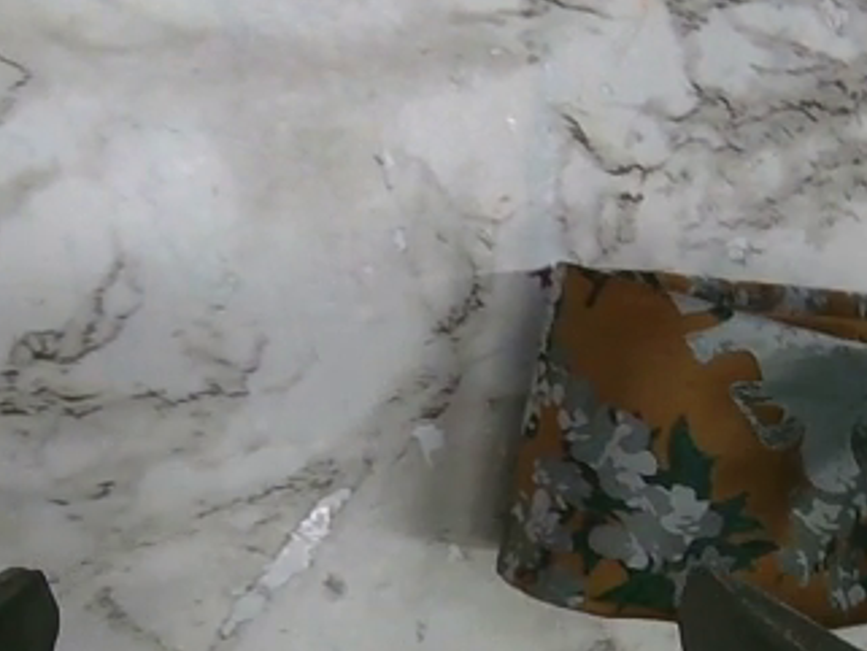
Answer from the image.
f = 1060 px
(1) Looking at this frame, how far are the fingertips from the fabric near [811, 444]? A rough figure will do. Say it as you would aloud.
Solution: one hundred eight millimetres
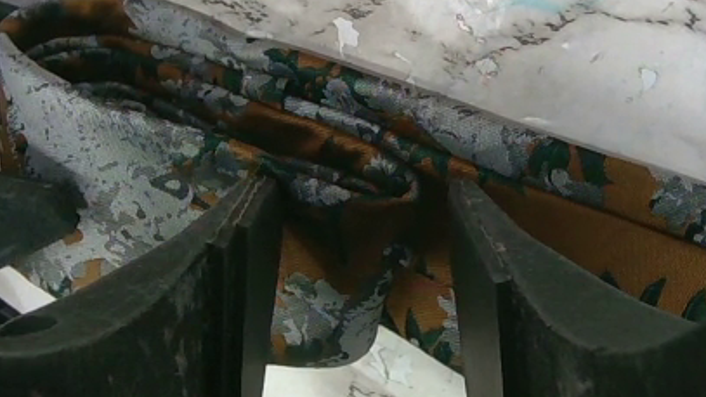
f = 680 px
(2) Looking at this frame, how far are the fingertips from the fabric near [365, 149]? A rough figure will do. Say it as you would aloud.
Solution: eleven millimetres
